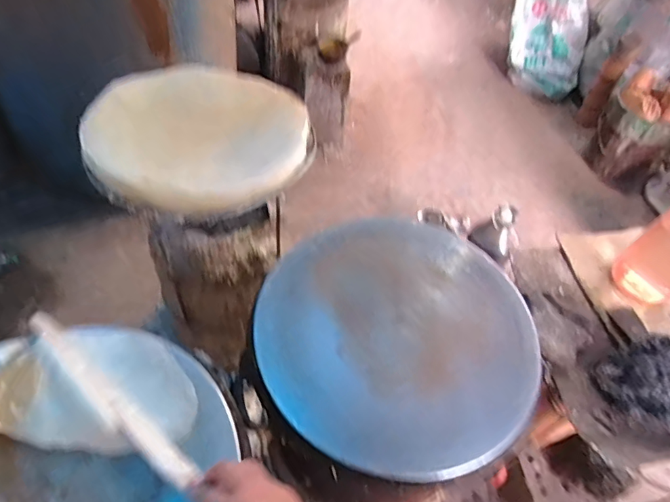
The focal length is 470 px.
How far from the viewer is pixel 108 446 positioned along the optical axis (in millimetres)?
477

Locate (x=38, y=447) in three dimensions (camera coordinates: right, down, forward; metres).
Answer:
(-0.299, 0.198, 0.474)

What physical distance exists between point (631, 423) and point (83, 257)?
1.649m

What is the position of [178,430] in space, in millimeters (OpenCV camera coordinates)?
(-165, 190, 496)

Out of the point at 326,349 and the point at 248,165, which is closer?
the point at 326,349

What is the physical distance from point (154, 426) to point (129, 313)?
50.50 inches

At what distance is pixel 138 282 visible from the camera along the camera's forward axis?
1685 millimetres

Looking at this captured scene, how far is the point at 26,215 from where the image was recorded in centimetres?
169.2

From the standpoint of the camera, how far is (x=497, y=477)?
915mm

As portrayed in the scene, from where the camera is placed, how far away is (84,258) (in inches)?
64.93

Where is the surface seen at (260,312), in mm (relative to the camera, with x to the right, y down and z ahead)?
(-100, 82, 628)

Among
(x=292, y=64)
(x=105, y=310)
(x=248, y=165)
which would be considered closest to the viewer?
(x=248, y=165)

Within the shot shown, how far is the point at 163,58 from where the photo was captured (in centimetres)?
145.6

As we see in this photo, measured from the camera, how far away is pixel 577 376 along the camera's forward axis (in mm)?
730

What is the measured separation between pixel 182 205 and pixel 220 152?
0.119 metres

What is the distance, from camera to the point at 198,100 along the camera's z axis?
883 mm

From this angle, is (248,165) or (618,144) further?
(618,144)

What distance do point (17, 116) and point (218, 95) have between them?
112.0 centimetres

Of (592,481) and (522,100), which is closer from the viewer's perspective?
(592,481)

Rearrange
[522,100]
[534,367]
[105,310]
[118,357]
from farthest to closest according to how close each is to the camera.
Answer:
[522,100] > [105,310] > [534,367] > [118,357]

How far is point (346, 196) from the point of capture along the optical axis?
6.748ft

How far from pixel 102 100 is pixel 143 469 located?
63.9cm

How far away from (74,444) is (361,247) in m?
0.430
